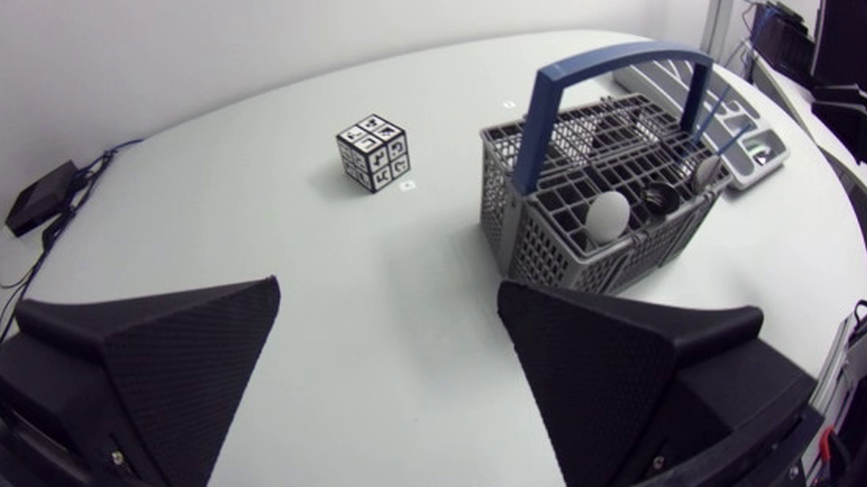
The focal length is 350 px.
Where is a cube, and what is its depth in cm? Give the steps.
Position in the image: (377, 153)
Endpoints: (356, 122), (393, 182)
Span in pixels = sqrt((393 - 356)^2 + (182 - 122)^2) = 70 px
Real span ≈ 8.6 cm
Depth = focal length * real span / span in pixels = 350 * 8.6 / 70 = 43.0 cm
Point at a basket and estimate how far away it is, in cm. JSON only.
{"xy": [541, 238], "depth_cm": 23.3}
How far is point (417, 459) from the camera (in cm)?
22.0
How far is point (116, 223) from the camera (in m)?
0.463
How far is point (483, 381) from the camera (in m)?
0.257
